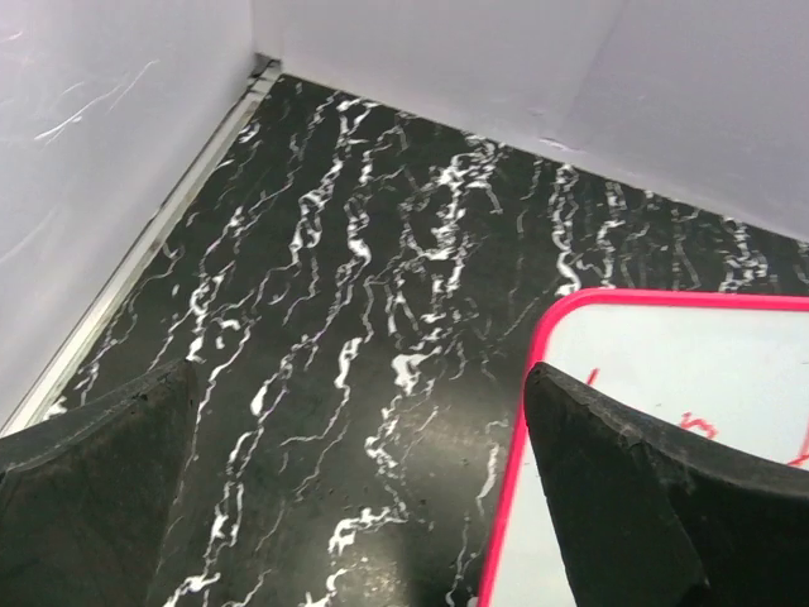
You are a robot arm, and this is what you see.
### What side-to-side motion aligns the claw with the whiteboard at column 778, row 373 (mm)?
213 mm to the right

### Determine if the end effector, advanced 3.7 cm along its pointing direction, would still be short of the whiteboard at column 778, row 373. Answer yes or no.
Yes

